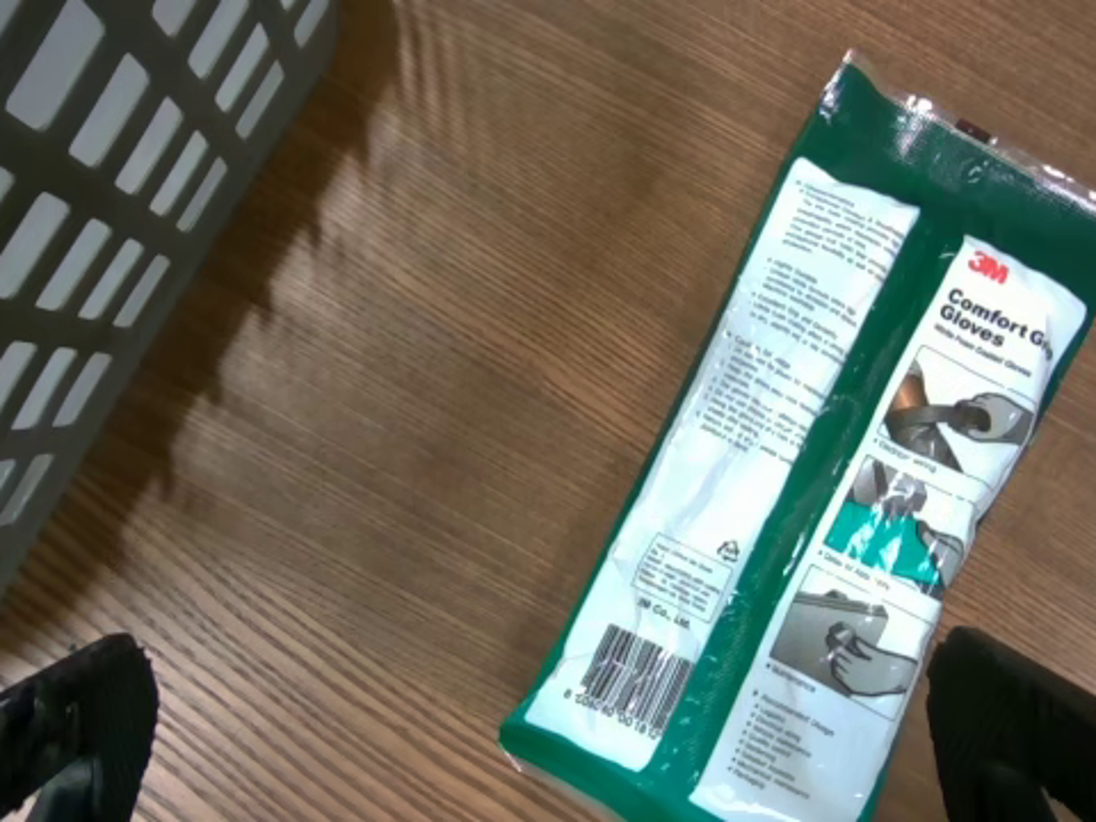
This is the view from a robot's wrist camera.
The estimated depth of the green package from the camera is 0.270 m.
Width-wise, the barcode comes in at 0.035 m.
